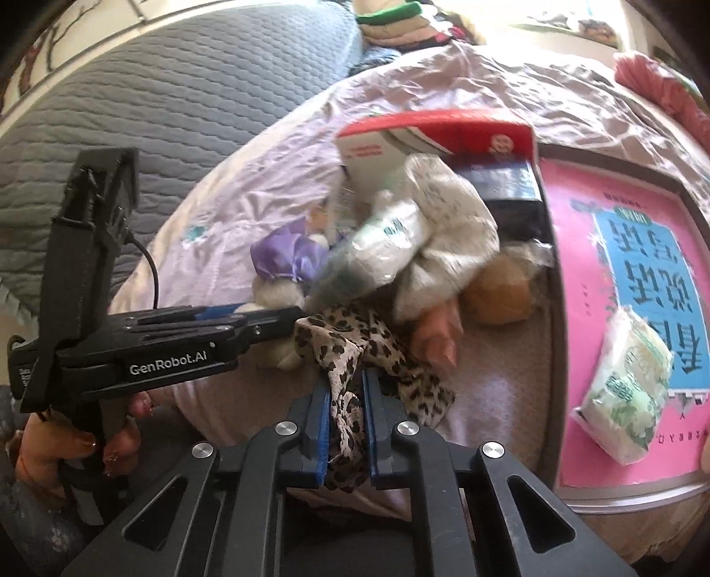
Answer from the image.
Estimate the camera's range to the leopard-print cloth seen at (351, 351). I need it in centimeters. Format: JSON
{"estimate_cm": 11.4}

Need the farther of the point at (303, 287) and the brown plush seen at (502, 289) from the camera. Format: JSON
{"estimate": "point at (303, 287)"}

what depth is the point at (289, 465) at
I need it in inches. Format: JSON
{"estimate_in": 2.6}

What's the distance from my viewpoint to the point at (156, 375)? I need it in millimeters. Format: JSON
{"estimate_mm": 85}

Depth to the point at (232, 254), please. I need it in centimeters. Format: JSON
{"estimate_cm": 29.1}

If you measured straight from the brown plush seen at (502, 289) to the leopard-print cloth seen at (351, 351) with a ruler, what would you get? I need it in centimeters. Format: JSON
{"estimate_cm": 9.2}

